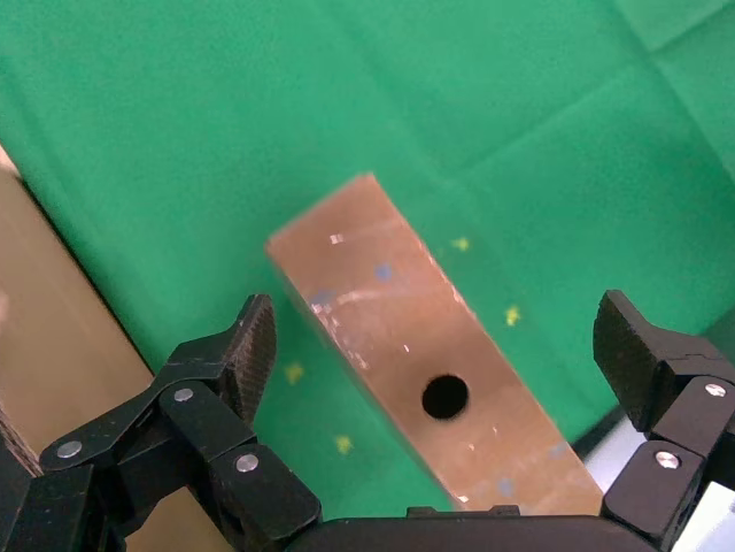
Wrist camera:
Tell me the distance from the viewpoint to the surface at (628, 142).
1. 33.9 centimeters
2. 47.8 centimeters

2

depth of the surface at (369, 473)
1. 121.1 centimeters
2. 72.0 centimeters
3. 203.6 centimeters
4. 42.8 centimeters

4

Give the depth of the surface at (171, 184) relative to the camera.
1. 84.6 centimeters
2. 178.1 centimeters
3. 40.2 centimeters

3

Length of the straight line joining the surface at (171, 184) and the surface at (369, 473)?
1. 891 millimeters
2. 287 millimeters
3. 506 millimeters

2

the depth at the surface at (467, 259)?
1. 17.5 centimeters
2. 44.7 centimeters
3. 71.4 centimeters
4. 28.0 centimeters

2

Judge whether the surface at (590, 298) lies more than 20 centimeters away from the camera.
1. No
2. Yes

2

